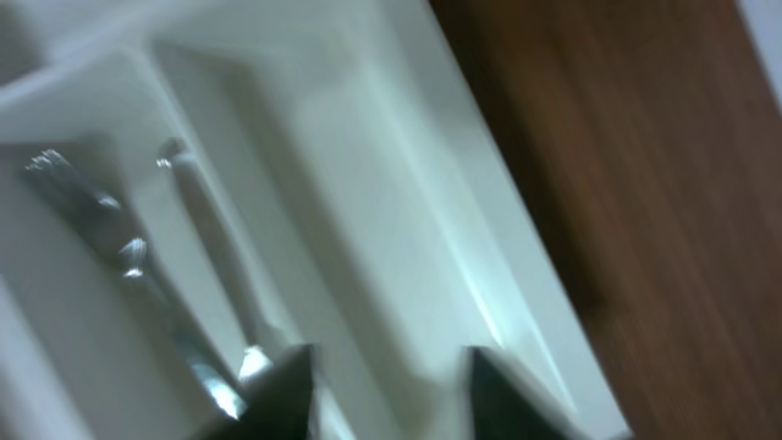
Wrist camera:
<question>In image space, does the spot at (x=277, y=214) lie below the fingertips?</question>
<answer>no</answer>
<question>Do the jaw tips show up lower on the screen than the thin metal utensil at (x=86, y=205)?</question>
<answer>yes</answer>
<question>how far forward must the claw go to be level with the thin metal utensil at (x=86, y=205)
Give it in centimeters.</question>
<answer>12.1 cm</answer>
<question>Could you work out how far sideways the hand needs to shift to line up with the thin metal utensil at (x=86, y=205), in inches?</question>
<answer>left: 6.4 in</answer>
